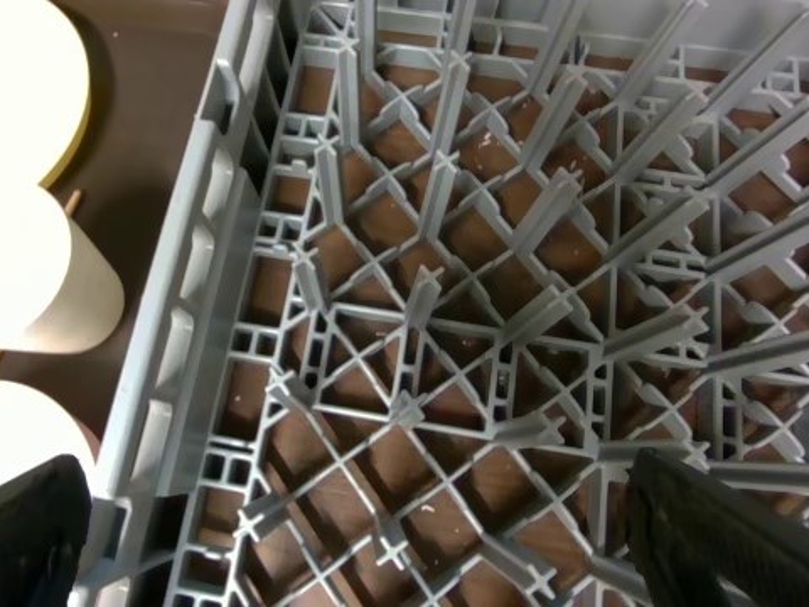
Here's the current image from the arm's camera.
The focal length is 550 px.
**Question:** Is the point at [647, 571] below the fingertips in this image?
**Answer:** Yes

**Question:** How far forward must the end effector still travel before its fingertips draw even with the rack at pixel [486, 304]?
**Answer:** 19.9 cm

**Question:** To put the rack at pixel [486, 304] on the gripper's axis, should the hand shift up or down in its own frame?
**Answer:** Down

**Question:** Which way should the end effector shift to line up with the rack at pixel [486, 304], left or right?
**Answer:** Right

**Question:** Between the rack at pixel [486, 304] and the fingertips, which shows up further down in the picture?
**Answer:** The fingertips

